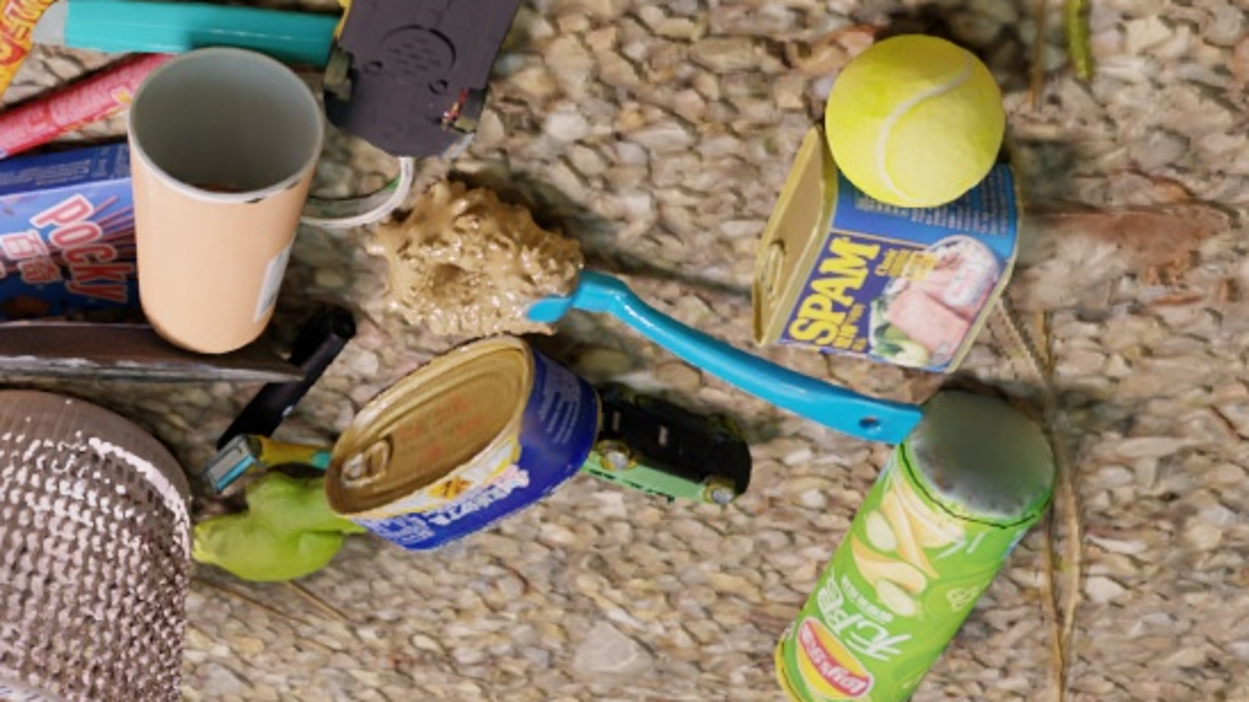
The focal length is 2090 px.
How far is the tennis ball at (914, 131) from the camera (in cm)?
79.3
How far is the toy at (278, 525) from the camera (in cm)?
111.5
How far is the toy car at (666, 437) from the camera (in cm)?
99.6
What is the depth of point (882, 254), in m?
0.830
